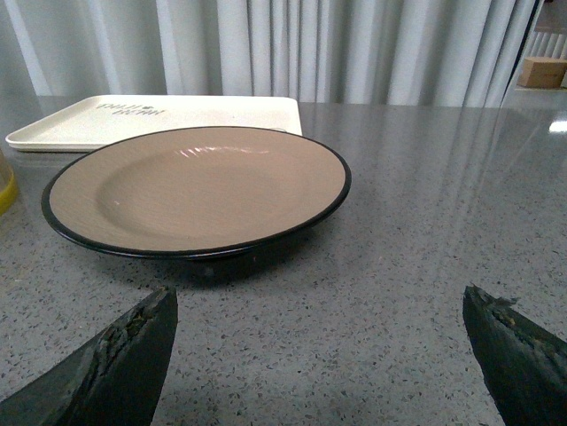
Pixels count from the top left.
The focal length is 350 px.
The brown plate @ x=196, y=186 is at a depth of 31.9 centimeters.
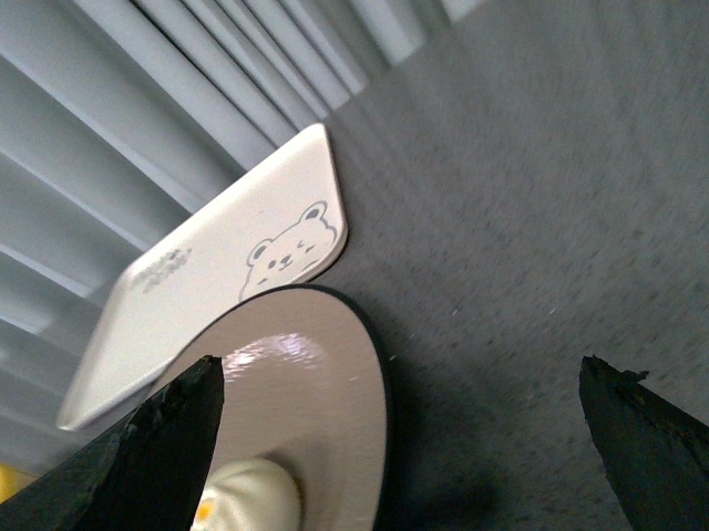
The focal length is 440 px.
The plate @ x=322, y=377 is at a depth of 24.5 centimeters.
